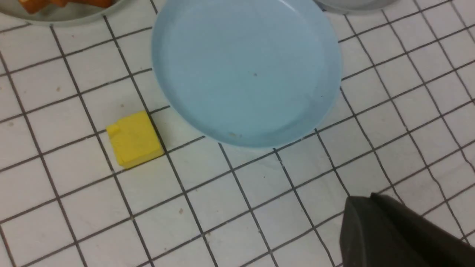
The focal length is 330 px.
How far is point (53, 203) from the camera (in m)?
0.28
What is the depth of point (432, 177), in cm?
36.3
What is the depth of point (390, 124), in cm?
37.1
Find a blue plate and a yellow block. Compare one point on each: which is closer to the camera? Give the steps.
Blue plate: pixel (245, 67), depth ≈ 34.8 cm
Yellow block: pixel (134, 139), depth ≈ 27.5 cm
Compare the depths: 27.5 < 34.8
Closer to the camera: yellow block
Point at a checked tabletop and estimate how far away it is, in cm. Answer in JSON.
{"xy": [229, 207], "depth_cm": 31.2}
